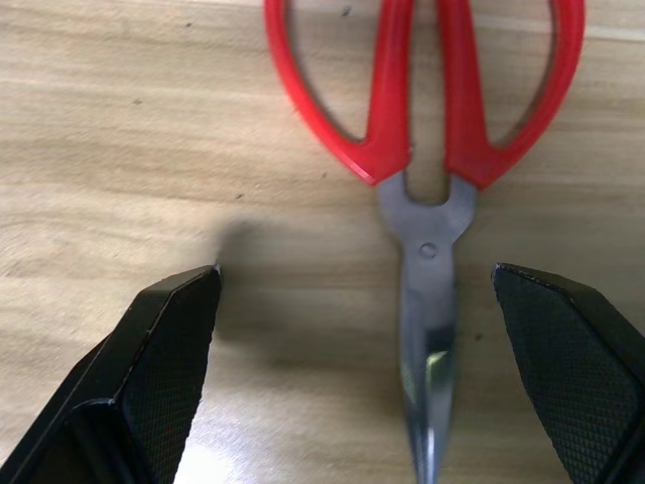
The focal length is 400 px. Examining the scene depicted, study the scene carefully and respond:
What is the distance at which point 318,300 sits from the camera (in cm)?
10.5

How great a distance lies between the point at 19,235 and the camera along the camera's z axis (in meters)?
0.105

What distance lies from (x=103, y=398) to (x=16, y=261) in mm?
72

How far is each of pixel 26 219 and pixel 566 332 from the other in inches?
5.15

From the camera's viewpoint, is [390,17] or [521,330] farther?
[390,17]

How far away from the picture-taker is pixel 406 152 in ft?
0.353

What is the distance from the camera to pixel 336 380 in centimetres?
10.1

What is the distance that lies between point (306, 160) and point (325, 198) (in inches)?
0.46

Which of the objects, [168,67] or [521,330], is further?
[168,67]

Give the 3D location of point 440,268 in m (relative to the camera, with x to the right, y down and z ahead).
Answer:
(0.031, 0.007, 0.102)

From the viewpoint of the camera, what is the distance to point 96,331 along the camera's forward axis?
10.4cm

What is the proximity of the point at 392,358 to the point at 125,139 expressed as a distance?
93 millimetres

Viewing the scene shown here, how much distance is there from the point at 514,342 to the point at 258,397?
6.3cm

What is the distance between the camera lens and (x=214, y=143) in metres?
0.110

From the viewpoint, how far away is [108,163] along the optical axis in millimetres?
109

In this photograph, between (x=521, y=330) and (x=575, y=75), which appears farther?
(x=575, y=75)

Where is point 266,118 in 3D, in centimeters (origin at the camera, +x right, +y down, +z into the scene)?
(-1.5, -3.5, 11.2)

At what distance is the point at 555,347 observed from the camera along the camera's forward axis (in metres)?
0.075

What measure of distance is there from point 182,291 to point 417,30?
0.096m

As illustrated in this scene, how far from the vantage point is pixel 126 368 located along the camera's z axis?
0.198ft

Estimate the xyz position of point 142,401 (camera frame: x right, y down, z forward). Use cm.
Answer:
(-2.8, 2.5, 6.2)
